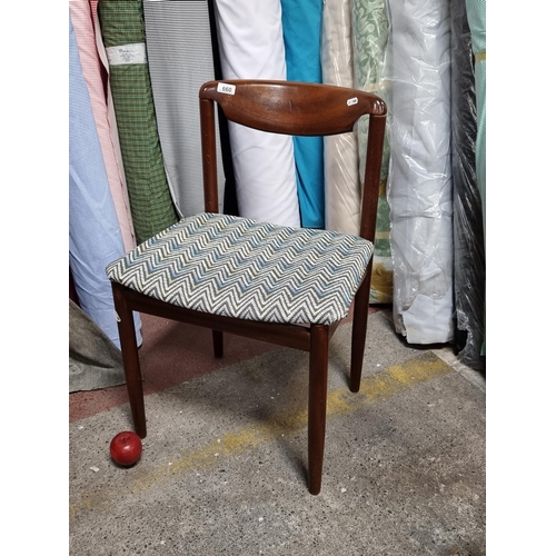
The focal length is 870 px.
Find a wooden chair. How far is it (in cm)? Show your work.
Position in the image: (260, 254)
Edges: (144, 437), (314, 83)
Size in the image = sqrt((314 - 144)^2 + (437 - 83)^2) = 393 px
Physical size: about 84.8 cm
Distance from the camera = focal length * physical size / size in the image = 870 * 84.8 / 393 = 187.7 cm
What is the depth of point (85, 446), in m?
2.070
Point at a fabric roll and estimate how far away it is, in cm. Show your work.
Position in the image: (89, 207)
Edges: (69, 18), (118, 347)
Size in the image = sqrt((118 - 69)^2 + (347 - 18)^2) = 333 px
Physical size: about 85.4 cm
Distance from the camera = focal length * physical size / size in the image = 870 * 85.4 / 333 = 223.1 cm
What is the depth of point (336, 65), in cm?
251.2
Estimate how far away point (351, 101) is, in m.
1.948
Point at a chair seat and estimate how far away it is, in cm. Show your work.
Position in the image: (247, 268)
Edges: (113, 261), (363, 275)
Size in the image = sqrt((363 - 113)^2 + (275 - 261)^2) = 250 px
Physical size: about 53.1 cm
Distance from the camera = focal length * physical size / size in the image = 870 * 53.1 / 250 = 184.8 cm
